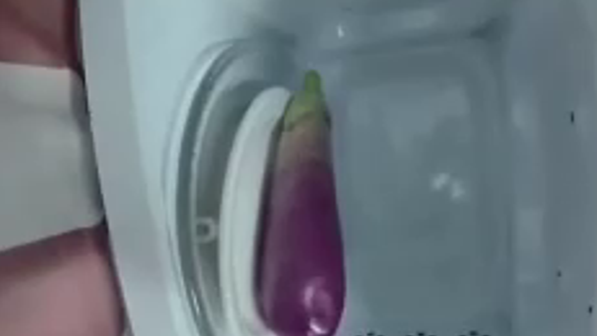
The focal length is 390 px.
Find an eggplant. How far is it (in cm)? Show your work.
Pixel: (301, 249)
Opposite edges: (264, 209), (337, 209)
Apparent span = 337 - 264 = 73 px
Real span ≈ 4.0 cm
Depth = focal length × real span / apparent span = 390 × 4.0 / 73 = 21.4 cm
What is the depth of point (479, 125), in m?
0.337
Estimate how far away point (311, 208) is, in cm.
21.3
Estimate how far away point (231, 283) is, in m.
0.185
